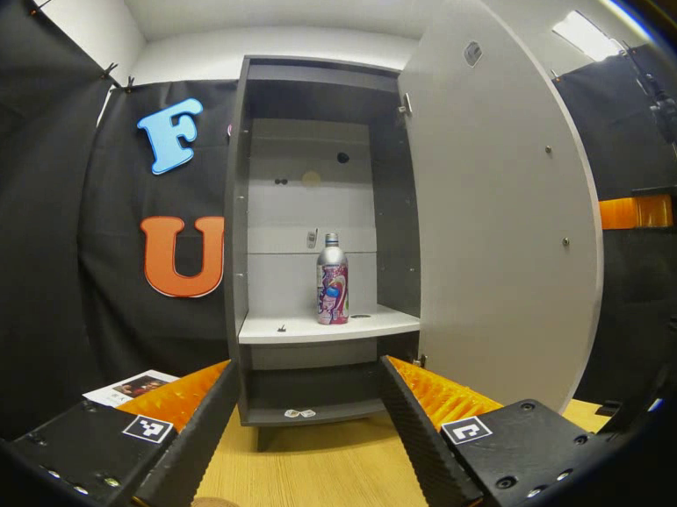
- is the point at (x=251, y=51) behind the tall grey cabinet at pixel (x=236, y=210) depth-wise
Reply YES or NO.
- YES
